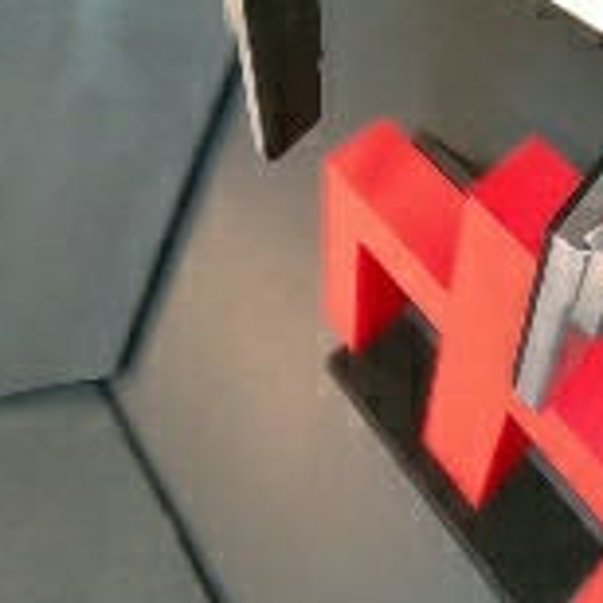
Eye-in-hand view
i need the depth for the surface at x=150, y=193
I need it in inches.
15

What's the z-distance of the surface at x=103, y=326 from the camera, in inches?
16

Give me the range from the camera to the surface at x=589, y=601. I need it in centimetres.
19

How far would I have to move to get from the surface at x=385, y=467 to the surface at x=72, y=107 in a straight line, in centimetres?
23

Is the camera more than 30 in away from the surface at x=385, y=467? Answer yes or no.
no

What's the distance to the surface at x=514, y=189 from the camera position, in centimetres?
17

